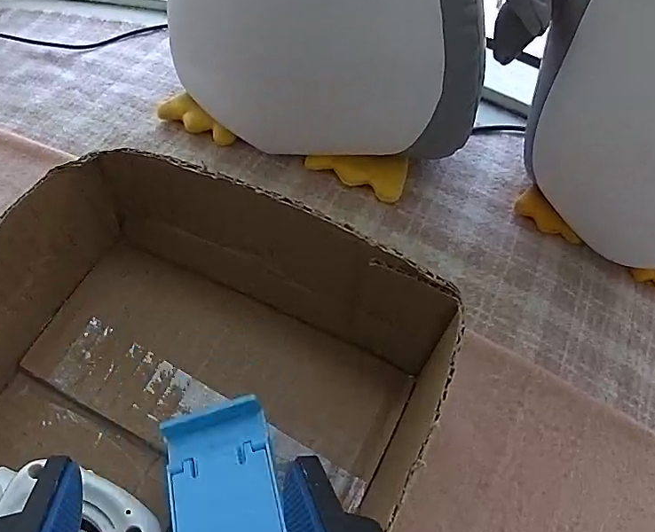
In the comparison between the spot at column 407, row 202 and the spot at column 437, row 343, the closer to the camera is the spot at column 437, row 343.
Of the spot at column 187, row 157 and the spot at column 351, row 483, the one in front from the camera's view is the spot at column 351, row 483.
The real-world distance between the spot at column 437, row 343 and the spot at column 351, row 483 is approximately 61 mm.
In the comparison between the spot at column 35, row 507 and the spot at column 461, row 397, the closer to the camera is the spot at column 35, row 507.
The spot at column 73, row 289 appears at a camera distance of 229 mm.
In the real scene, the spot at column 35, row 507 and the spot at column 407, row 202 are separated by 241 mm, point to point.
